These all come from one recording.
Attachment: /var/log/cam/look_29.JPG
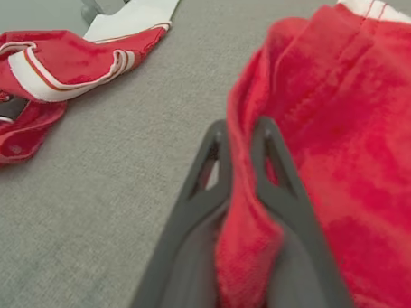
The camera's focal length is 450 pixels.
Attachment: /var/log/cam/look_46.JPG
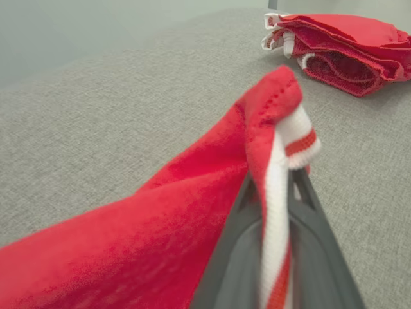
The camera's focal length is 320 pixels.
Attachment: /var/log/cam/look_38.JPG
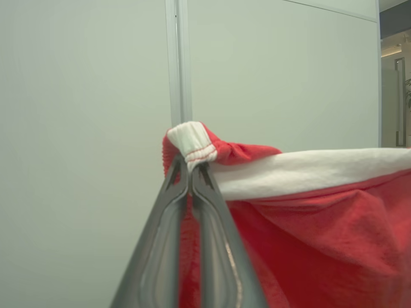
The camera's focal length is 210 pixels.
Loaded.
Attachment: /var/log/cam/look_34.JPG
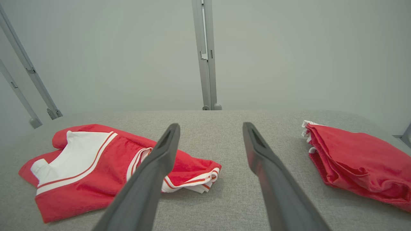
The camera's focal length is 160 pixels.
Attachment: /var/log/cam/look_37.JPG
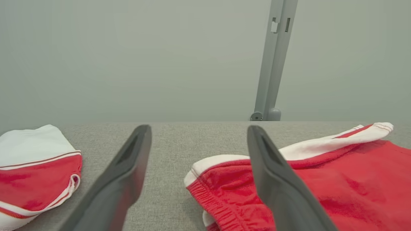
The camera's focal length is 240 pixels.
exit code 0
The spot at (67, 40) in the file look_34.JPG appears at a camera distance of thirty inches.
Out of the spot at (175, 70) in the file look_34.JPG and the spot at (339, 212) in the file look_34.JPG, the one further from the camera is the spot at (175, 70) in the file look_34.JPG.
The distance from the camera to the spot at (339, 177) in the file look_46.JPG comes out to eight inches.
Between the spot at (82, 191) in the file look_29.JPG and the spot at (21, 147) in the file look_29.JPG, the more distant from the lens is the spot at (21, 147) in the file look_29.JPG.
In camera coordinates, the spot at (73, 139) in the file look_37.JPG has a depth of thirteen inches.
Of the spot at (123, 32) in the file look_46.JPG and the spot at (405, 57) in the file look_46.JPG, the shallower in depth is the spot at (405, 57) in the file look_46.JPG.
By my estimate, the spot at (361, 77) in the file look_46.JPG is eleven inches from the camera.
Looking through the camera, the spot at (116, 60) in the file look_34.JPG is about thirty inches away.
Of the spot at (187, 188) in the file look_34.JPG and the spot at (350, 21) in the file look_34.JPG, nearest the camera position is the spot at (187, 188) in the file look_34.JPG.
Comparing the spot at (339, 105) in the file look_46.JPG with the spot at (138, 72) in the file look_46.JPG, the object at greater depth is the spot at (138, 72) in the file look_46.JPG.
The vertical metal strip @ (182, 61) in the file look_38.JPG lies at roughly twenty-six inches from the camera.
